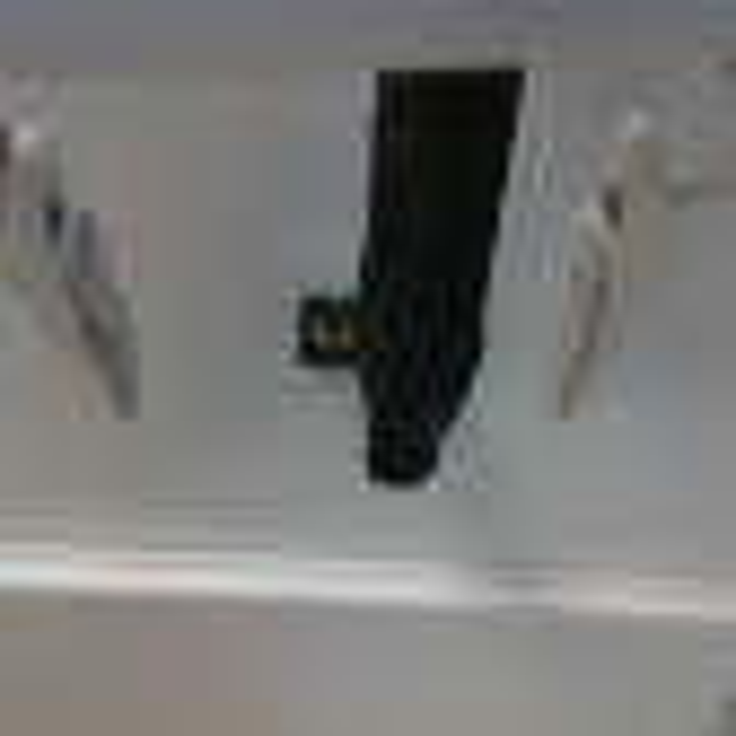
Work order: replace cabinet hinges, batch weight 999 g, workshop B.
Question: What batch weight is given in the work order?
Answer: 999 g

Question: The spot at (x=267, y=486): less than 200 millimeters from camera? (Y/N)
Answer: N

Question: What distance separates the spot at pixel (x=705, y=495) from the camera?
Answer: 336 millimeters

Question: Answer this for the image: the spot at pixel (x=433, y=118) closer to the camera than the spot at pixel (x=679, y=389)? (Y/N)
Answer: Y

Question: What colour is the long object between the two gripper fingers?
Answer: Black

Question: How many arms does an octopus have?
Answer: Eight arms

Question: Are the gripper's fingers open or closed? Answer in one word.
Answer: Open

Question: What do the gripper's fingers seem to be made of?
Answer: They seem to be made of plastic.

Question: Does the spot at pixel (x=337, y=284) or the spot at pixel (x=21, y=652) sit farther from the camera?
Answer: the spot at pixel (x=21, y=652)

